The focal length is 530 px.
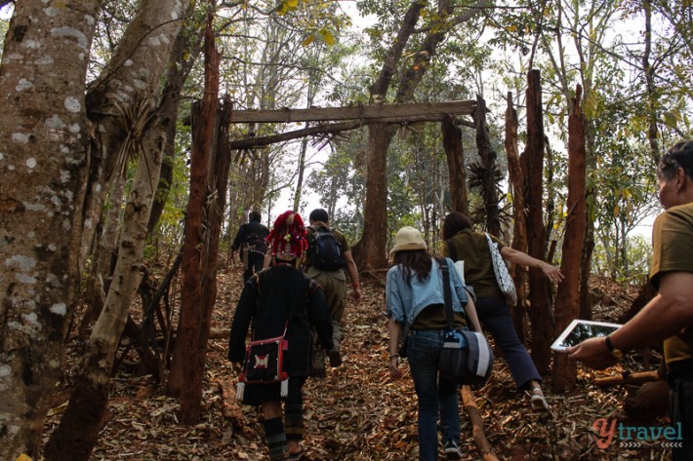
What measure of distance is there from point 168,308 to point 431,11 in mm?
6291

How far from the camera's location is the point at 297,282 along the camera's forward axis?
4.41m

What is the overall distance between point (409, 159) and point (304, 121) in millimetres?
10920

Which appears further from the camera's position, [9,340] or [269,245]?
[269,245]

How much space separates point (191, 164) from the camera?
213 inches

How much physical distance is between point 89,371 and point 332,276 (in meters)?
3.09

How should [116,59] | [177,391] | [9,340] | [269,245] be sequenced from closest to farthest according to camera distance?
[9,340] < [116,59] < [269,245] < [177,391]

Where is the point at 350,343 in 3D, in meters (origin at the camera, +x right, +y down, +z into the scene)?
(0.07, 1.87, 8.70)

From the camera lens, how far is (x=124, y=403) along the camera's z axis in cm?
556

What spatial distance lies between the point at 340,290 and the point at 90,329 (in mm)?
3484

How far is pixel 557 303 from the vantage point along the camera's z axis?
17.0 ft

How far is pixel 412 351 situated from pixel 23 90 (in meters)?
3.13

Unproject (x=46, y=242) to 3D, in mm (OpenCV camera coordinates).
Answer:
(-1504, 59, 2643)

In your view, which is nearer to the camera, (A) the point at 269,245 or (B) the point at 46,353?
(B) the point at 46,353

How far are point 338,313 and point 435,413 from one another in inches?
106

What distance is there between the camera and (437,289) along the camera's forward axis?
4203 mm

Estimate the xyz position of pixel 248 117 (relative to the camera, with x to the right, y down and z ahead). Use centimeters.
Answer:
(-151, -174, 809)

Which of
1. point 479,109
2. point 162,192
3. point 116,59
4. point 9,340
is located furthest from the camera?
point 162,192

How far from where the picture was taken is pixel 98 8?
3.08m

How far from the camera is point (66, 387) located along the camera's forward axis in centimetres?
570

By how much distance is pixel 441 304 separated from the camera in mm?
4176

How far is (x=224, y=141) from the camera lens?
6.06m

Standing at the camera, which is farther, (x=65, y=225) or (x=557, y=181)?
(x=557, y=181)
